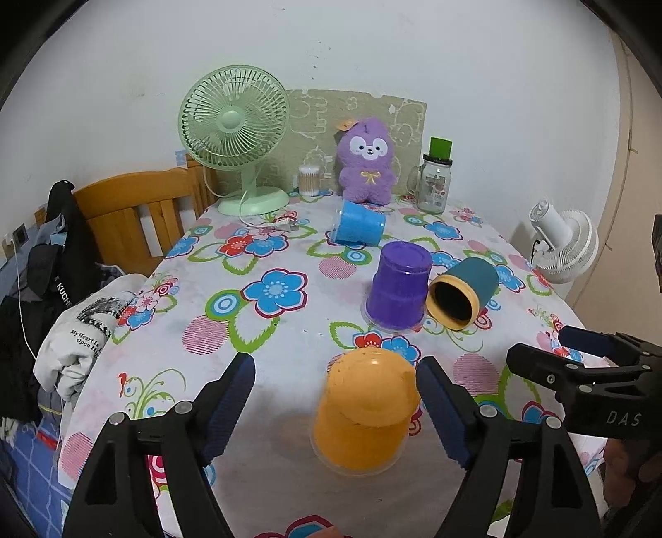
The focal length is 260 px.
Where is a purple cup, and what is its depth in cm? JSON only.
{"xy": [398, 292], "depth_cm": 24.1}
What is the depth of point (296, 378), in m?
0.219
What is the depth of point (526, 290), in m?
0.340
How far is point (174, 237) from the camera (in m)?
0.666
